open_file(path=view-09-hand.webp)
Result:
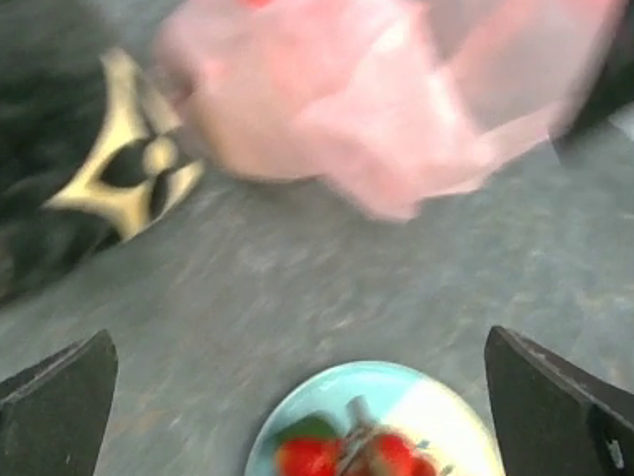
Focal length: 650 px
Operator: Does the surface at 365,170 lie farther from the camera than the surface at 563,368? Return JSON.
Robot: {"estimate": true}
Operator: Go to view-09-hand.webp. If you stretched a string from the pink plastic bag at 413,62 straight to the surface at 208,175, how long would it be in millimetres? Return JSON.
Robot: {"estimate_mm": 278}
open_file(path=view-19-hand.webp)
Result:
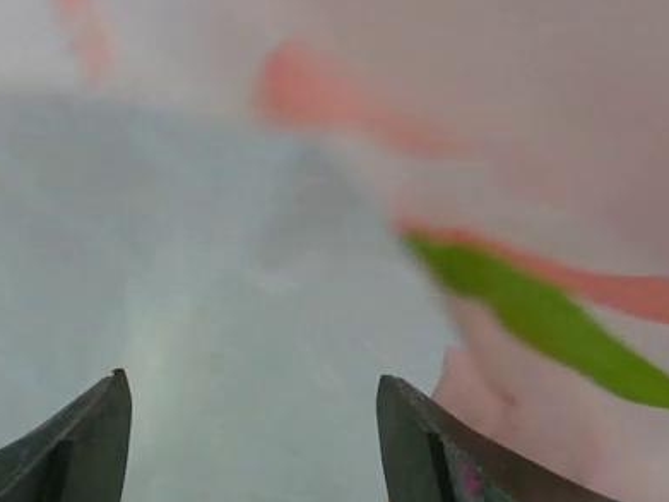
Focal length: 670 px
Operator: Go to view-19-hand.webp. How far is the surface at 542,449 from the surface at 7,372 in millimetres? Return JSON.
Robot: {"estimate_mm": 208}
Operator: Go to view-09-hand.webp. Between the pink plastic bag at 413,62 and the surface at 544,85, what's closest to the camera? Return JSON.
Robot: {"estimate": "pink plastic bag at 413,62"}
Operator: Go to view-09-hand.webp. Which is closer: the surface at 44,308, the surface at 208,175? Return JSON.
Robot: {"estimate": "surface at 44,308"}
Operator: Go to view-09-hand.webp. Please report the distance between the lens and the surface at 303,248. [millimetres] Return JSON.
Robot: {"estimate_mm": 549}
